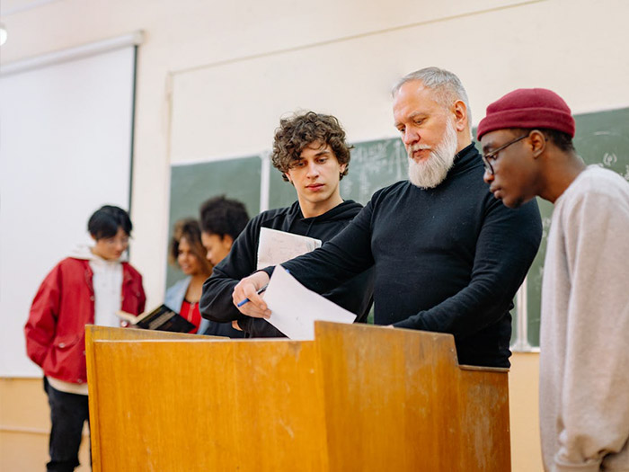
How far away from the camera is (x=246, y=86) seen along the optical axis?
495 centimetres

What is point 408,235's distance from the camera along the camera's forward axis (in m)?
1.96

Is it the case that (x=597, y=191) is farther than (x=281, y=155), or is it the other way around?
(x=281, y=155)

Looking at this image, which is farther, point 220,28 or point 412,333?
point 220,28

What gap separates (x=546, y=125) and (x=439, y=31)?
2.84 meters

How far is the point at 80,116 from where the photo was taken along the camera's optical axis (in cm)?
564

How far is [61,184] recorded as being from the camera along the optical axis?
5.63 meters

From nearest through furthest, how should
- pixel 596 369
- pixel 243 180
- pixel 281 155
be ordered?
pixel 596 369 → pixel 281 155 → pixel 243 180

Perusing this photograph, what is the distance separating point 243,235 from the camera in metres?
2.55

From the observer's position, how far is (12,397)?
18.0ft

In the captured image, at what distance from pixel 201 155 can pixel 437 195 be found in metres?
3.29

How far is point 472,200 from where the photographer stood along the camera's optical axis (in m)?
1.91

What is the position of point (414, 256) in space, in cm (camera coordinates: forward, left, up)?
(192, -25, -5)

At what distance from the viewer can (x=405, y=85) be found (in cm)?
208

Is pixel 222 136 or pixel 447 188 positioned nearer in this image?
pixel 447 188

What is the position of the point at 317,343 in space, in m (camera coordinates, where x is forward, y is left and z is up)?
(1.34, -0.01, -0.19)

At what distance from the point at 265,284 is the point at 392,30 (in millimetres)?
2724

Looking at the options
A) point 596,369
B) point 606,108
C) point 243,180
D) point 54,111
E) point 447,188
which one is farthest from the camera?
point 54,111

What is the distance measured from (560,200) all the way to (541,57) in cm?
264

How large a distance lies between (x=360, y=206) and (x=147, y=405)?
41.6 inches

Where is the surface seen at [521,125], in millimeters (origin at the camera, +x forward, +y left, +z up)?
(1575, -429, 229)

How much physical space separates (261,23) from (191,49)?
589 millimetres

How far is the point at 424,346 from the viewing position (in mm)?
1569
